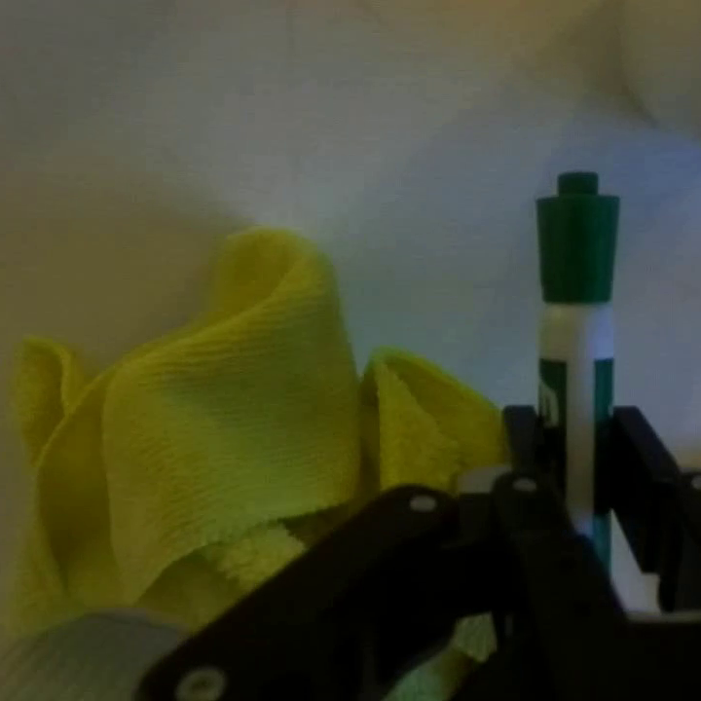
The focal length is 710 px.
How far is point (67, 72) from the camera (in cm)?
22.0
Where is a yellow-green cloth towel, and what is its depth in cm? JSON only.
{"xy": [210, 451], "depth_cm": 17.9}
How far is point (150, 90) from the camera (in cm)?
22.1
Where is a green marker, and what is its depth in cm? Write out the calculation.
Location: (578, 215)
Opposite edges: (539, 370), (612, 370)
Size in pixels = 612 − 539 = 73 px
Physical size ≈ 1.6 cm
Distance = focal length × physical size / size in pixels = 710 × 1.6 / 73 = 15.6 cm
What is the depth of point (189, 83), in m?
0.221
